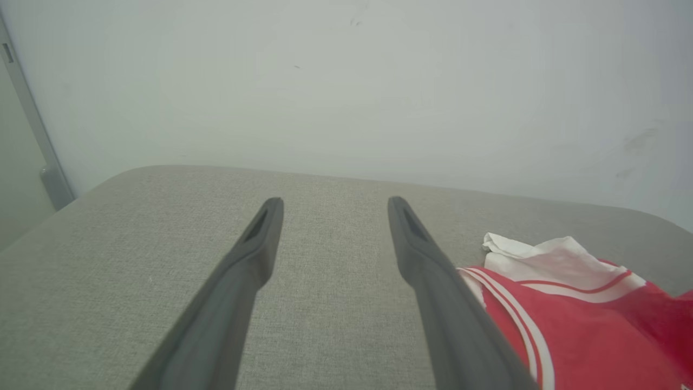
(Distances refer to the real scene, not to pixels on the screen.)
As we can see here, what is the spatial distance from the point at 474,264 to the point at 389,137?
14.23 inches

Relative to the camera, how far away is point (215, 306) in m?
0.06

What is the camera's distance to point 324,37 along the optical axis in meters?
0.50

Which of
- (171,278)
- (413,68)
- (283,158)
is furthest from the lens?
(283,158)

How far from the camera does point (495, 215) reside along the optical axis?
0.41 m

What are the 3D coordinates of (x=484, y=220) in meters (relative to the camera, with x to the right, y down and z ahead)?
(0.211, 0.050, 0.391)

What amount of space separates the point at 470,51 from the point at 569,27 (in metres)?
0.20

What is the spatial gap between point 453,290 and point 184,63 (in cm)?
63.9

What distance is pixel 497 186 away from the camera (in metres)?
0.66

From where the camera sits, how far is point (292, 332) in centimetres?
21.9

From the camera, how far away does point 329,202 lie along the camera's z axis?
38.9 centimetres

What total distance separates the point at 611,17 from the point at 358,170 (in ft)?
1.96

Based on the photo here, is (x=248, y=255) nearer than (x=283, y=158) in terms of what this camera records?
Yes

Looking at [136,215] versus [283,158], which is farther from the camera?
[283,158]

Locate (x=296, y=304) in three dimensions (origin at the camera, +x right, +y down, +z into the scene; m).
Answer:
(-0.042, 0.108, 0.241)

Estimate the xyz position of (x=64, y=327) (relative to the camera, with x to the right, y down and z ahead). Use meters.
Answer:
(-0.228, 0.115, 0.203)

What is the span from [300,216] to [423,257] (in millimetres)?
288

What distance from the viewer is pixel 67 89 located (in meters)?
0.55

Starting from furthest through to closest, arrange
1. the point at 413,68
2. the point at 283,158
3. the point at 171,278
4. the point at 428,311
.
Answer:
1. the point at 283,158
2. the point at 413,68
3. the point at 171,278
4. the point at 428,311

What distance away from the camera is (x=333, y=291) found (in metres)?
0.26

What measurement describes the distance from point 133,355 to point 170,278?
0.07m

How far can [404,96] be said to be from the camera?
1.829 ft

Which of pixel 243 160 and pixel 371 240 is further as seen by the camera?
pixel 243 160
